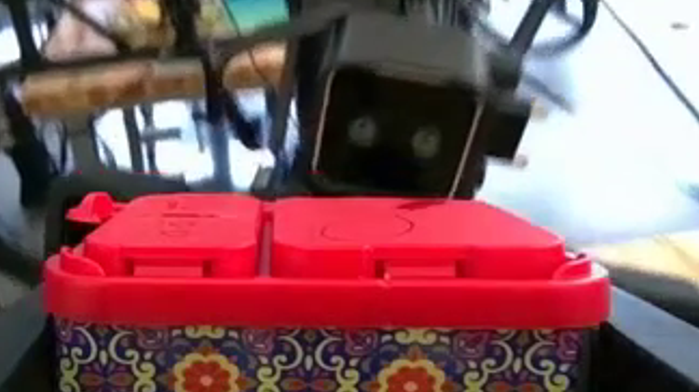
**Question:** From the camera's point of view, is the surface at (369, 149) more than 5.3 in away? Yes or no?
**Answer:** Yes

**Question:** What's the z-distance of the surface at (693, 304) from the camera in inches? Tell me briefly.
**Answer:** I'd estimate 7.3 in.

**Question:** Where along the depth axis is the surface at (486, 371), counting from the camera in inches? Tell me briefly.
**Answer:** 3.1 in from the camera.

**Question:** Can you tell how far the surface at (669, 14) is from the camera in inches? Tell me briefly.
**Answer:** About 173.0 in from the camera.

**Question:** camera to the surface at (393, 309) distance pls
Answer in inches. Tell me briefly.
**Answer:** The camera is 3.0 in from the surface at (393, 309).

